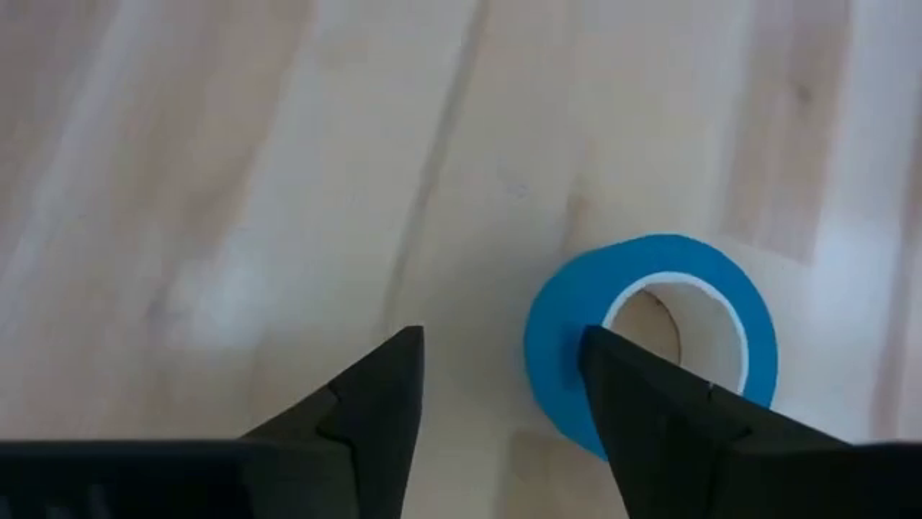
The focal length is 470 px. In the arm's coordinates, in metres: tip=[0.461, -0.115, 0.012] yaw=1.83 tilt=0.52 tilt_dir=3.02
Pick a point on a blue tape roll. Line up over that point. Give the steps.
Blue tape roll: at (571, 304)
Where the gripper would land: (486, 343)
Offset right in the image ≈ 0.017 m
Offset up in the image ≈ 0.010 m
Image right, in the arm's axes = (cos(yaw), sin(yaw)) = (cos(1.83), sin(1.83)) = (-0.256, 0.967)
Image up, in the arm's axes = (-sin(yaw), cos(yaw)) = (-0.967, -0.256)
Move = offset right · image right + offset up · image up = 0.017 · (-0.256, 0.967) + 0.010 · (-0.967, -0.256) = (-0.014, 0.014) m
New position = tip + move = (0.461, -0.115) + (-0.014, 0.014) = (0.447, -0.101) m
Length of the move = √((-0.014)² + 0.014²) = 0.01980 m
Lined up to begin with (within 0.02 m)? 0.01980 < 0.02, so yes
